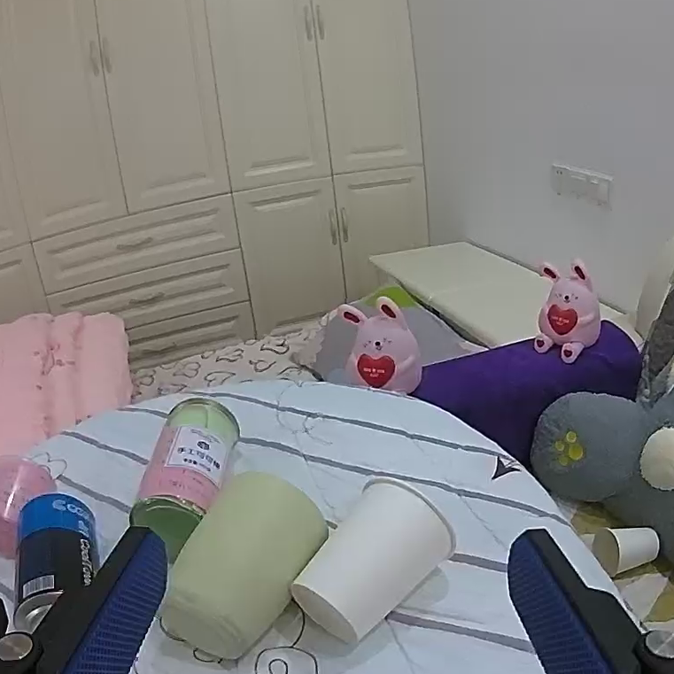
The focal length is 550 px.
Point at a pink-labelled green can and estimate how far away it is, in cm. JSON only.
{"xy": [189, 461], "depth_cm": 39.0}
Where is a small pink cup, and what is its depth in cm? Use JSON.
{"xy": [12, 477], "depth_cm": 39.9}
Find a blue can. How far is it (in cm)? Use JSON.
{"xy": [57, 553], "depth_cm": 31.6}
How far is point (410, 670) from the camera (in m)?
0.284
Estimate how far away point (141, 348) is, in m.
2.059
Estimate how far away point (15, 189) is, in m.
1.648
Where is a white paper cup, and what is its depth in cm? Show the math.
Position in the image: (391, 538)
Edge pixels: (310, 617), (428, 500)
Size in pixels = sqrt((428 - 310)^2 + (617 - 500)^2) = 166 px
Real size: about 9.9 cm
Distance from the camera = focal length * real size / size in pixels = 550 * 9.9 / 166 = 32.8 cm
